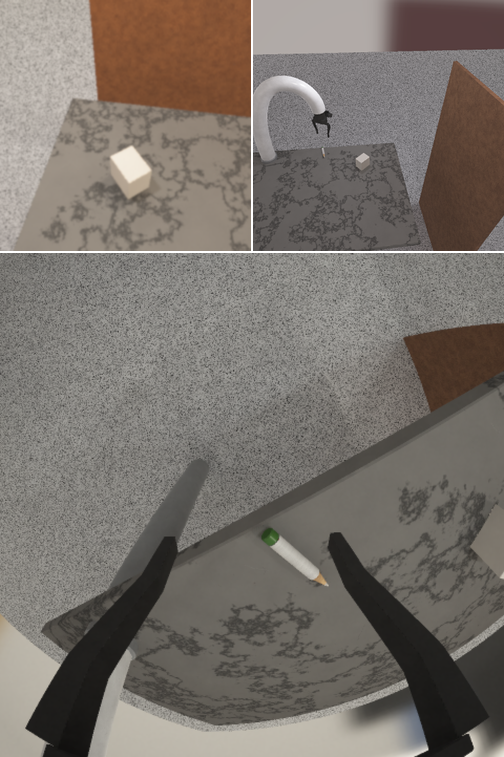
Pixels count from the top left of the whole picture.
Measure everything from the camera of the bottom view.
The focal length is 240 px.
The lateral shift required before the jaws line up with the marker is 35 millimetres right.
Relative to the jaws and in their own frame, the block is 294 millimetres right, 46 millimetres down and 31 millimetres forward.
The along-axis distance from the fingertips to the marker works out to 62 millimetres.
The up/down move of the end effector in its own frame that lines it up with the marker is 58 millimetres down.
